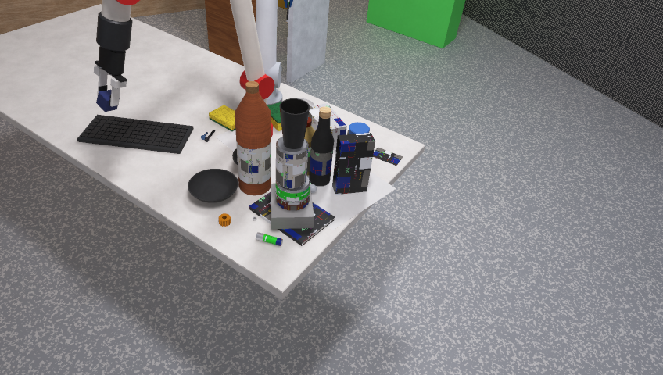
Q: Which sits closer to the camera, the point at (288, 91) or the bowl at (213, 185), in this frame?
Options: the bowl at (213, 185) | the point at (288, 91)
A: the bowl at (213, 185)
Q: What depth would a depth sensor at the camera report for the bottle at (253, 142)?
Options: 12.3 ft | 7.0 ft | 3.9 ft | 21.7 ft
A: 3.9 ft
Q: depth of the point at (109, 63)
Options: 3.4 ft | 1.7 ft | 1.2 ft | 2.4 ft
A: 3.4 ft
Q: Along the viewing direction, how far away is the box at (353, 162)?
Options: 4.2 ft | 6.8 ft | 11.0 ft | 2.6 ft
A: 4.2 ft
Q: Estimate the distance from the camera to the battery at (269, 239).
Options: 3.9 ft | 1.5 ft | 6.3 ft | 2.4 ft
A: 3.9 ft
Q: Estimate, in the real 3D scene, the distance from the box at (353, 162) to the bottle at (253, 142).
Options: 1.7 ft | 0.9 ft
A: 0.9 ft
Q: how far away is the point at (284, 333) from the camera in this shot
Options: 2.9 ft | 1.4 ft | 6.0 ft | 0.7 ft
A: 6.0 ft
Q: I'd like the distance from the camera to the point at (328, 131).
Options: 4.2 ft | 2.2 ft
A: 4.2 ft
